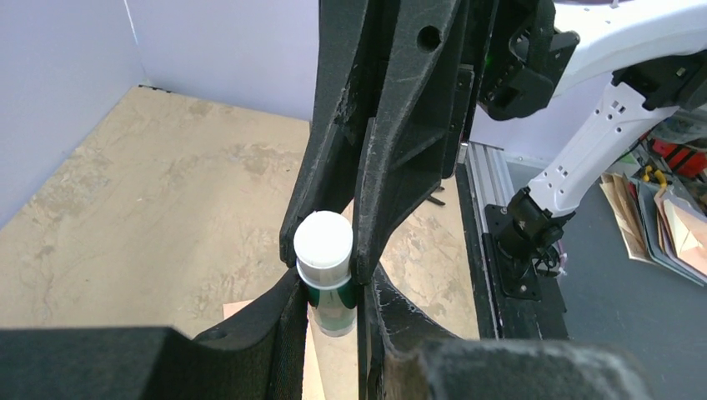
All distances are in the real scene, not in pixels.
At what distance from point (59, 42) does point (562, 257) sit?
3.021 ft

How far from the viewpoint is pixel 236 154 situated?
2.235 ft

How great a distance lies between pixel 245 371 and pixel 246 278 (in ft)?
1.67

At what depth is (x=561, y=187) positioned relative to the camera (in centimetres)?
51.3

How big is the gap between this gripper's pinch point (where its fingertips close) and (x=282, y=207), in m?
0.49

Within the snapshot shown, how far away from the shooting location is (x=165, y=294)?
19.09 inches

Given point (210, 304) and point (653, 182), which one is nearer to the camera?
point (210, 304)

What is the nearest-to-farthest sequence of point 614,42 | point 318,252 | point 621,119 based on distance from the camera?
point 318,252, point 614,42, point 621,119

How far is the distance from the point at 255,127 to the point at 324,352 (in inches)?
18.70

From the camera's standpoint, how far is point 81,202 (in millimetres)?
548

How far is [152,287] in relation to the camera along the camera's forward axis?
19.15 inches

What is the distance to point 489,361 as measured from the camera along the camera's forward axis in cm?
3.2

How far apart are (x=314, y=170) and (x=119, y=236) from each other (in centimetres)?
53.8

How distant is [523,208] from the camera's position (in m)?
0.57

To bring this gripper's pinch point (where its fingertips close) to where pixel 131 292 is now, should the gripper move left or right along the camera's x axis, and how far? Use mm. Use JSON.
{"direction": "left", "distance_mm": 298}

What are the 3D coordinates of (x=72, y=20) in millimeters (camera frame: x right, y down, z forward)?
(-457, -291, 564)

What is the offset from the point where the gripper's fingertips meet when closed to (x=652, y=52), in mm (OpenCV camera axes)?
(259, -153, 154)

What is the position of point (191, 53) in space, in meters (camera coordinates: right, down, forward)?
(-0.348, -0.310, 0.737)

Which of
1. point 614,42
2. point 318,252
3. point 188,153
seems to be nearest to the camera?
point 318,252

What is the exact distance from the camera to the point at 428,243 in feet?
2.09

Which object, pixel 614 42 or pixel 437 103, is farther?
pixel 614 42

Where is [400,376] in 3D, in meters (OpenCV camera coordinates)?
(0.004, 0.018, 0.036)

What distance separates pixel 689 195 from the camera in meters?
0.88

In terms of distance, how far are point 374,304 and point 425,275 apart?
52.1cm

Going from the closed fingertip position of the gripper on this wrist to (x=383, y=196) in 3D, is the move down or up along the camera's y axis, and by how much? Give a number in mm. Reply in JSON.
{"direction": "up", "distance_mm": 26}

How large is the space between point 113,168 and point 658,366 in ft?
3.10

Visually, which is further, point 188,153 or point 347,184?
point 188,153
